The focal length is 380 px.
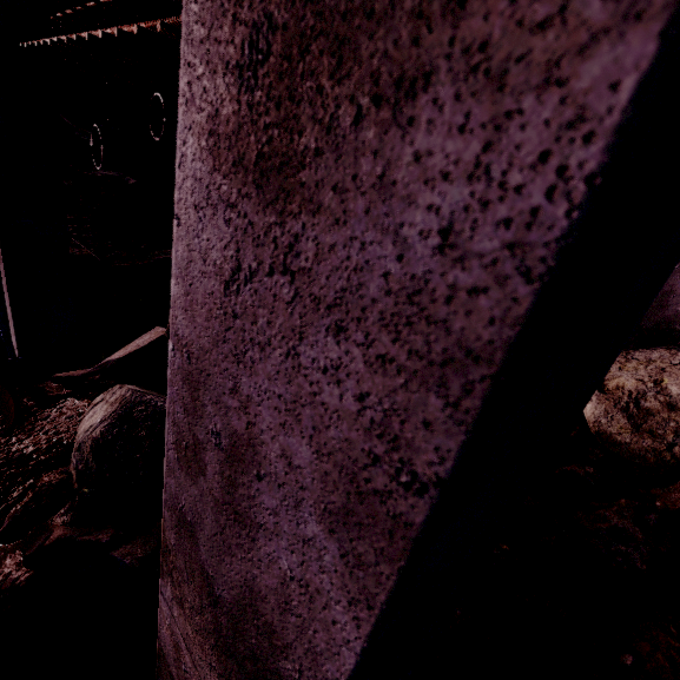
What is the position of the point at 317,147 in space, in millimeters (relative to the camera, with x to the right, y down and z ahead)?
(-23, -193, 384)

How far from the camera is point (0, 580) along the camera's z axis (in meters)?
1.49

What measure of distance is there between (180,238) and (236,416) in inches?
12.6

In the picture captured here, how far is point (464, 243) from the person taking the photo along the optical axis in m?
0.29

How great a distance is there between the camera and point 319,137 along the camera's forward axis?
0.38m

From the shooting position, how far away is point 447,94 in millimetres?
283

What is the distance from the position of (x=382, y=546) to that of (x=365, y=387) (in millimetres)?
171

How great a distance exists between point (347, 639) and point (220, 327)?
0.45 meters

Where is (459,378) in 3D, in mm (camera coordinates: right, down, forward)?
(95, 32, 305)

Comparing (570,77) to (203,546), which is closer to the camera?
(570,77)

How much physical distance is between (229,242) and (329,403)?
28cm

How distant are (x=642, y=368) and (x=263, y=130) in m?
3.61

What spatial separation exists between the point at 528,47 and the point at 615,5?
0.04 m

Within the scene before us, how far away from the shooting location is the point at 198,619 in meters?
0.87

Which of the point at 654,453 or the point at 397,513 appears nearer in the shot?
the point at 397,513

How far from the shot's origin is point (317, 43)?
0.37m

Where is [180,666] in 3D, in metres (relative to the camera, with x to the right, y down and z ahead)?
(-0.46, 0.94, 1.04)

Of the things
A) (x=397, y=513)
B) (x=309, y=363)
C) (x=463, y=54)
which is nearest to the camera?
(x=463, y=54)

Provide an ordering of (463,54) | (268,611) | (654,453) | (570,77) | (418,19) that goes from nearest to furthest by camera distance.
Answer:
(570,77) < (463,54) < (418,19) < (268,611) < (654,453)

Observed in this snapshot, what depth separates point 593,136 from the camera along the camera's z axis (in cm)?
23

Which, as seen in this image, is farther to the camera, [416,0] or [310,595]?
[310,595]

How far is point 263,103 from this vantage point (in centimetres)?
44

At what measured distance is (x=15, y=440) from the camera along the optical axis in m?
2.21
